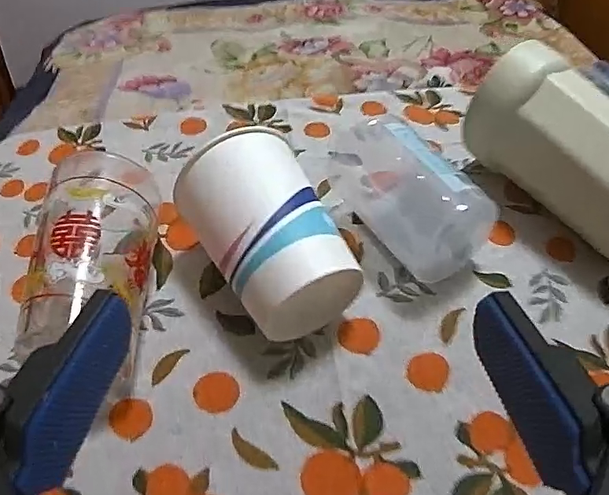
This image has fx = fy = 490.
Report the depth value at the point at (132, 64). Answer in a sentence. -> The distance from the camera to the point at (132, 64) comes out to 38.1 inches.
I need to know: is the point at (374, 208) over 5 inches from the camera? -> yes
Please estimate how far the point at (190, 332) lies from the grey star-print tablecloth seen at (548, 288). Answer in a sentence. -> I can't tell, because I don't see any grey star-print tablecloth.
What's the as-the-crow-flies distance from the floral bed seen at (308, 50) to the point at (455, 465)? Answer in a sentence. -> The Euclidean distance from the floral bed seen at (308, 50) to the point at (455, 465) measures 39.9 inches.
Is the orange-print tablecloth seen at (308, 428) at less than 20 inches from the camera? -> yes
